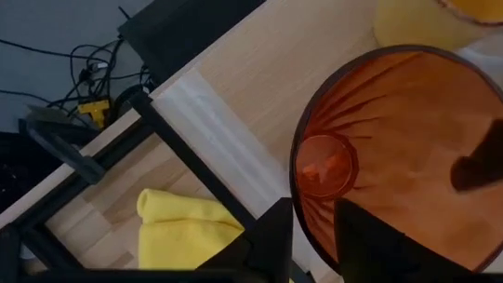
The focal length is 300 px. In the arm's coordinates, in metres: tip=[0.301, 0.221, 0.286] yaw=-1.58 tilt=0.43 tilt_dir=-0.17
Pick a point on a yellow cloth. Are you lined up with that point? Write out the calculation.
Yellow cloth: pixel (189, 228)
Going straight down, the gripper lands at: (291, 198)
Gap right in the picture ≈ -0.117 m
Gap up in the picture ≈ -0.040 m
Picture right, in the arm's axes = (cos(yaw), sin(yaw)) = (cos(-1.58), sin(-1.58)) = (-0.009, -1.000)
Picture up, in the arm's axes = (-sin(yaw), cos(yaw)) = (1.000, -0.009)
Move = gap right * picture right + gap up * picture up = -0.117 * (-0.009, -1.000) + (-0.040) * (1.000, -0.009) = (-0.039, 0.117) m
Target = tip + move = (0.301, 0.221) + (-0.039, 0.117) = (0.262, 0.338) m
Distance to move = sqrt((-0.039)^2 + 0.117^2) = 0.123 m
Lined up (within 0.02 m)? 0.123 >= 0.02, so no
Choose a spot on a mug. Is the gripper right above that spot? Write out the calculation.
Mug: pixel (439, 20)
Going straight down, the gripper lands at: (291, 198)
Gap right in the picture ≈ 0.080 m
Gap up in the picture ≈ 0.108 m
Picture right, in the arm's axes = (cos(yaw), sin(yaw)) = (cos(-1.58), sin(-1.58)) = (-0.009, -1.000)
Picture up, in the arm's axes = (-sin(yaw), cos(yaw)) = (1.000, -0.009)
Move = gap right * picture right + gap up * picture up = 0.080 * (-0.009, -1.000) + 0.108 * (1.000, -0.009) = (0.107, -0.081) m
Target = tip + move = (0.301, 0.221) + (0.107, -0.081) = (0.408, 0.140) m
Distance to move = sqrt(0.107^2 + (-0.081)^2) = 0.134 m
Lined up (within 0.02 m)? 0.134 >= 0.02, so no
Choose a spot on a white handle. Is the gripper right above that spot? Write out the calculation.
White handle: pixel (498, 66)
Going straight down, the gripper lands at: (291, 198)
Gap right in the picture ≈ 0.152 m
Gap up in the picture ≈ 0.099 m
Picture right, in the arm's axes = (cos(yaw), sin(yaw)) = (cos(-1.58), sin(-1.58)) = (-0.009, -1.000)
Picture up, in the arm's axes = (-sin(yaw), cos(yaw)) = (1.000, -0.009)
Move = gap right * picture right + gap up * picture up = 0.152 * (-0.009, -1.000) + 0.099 * (1.000, -0.009) = (0.098, -0.153) m
Target = tip + move = (0.301, 0.221) + (0.098, -0.153) = (0.399, 0.068) m
Distance to move = sqrt(0.098^2 + (-0.153)^2) = 0.182 m
Lined up (within 0.02 m)? 0.182 >= 0.02, so no
